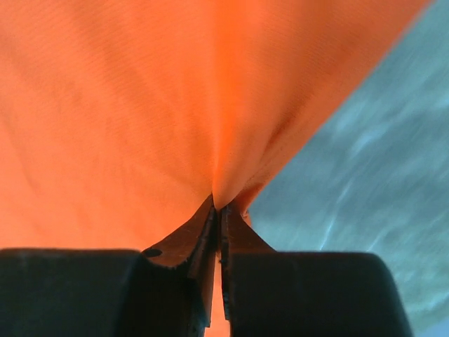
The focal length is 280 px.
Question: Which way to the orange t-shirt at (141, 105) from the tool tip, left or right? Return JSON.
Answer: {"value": "left"}

